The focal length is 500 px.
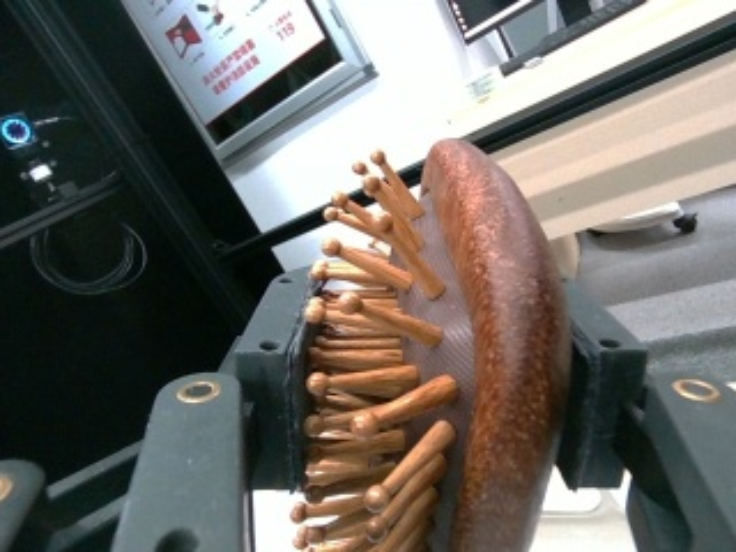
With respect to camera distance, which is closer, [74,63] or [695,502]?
[695,502]

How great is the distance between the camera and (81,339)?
1.266m

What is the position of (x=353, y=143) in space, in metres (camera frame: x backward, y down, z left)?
(-1.366, -0.361, 0.040)

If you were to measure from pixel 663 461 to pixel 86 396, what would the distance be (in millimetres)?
1422

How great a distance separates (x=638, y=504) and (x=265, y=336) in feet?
0.213

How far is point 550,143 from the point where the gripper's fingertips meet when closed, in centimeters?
120.9

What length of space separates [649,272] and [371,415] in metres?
1.684

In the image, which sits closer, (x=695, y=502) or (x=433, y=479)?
(x=695, y=502)

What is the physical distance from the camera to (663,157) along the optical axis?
112.4cm

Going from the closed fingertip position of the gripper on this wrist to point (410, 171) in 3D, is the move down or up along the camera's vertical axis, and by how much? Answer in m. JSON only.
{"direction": "up", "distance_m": 0.220}

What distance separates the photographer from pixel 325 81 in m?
1.297

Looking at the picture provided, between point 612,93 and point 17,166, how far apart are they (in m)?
1.297

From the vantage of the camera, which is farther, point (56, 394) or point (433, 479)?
point (56, 394)

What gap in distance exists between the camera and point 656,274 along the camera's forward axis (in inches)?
58.94

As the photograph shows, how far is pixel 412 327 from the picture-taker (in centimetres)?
8.8

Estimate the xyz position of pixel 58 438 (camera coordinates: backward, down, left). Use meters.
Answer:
(-1.185, 0.384, 0.731)

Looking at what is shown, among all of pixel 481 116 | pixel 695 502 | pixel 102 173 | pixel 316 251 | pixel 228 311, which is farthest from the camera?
pixel 316 251

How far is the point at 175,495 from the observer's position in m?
0.056

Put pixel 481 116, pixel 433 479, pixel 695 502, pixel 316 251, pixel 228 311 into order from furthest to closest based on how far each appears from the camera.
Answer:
pixel 316 251 → pixel 228 311 → pixel 481 116 → pixel 433 479 → pixel 695 502

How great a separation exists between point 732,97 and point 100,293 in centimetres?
154.3

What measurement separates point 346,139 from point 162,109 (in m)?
0.483

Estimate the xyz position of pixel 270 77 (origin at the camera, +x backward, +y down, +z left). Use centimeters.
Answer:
(-135.7, -54.0, 26.4)

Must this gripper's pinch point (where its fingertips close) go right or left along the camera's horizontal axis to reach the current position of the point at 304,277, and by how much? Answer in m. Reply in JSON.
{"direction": "left", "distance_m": 0.026}

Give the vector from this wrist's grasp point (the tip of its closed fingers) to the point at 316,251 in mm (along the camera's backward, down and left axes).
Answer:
(-1499, -84, 176)

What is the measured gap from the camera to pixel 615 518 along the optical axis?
0.888 ft

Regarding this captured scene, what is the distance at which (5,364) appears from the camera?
1.133 meters

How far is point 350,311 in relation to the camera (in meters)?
0.091
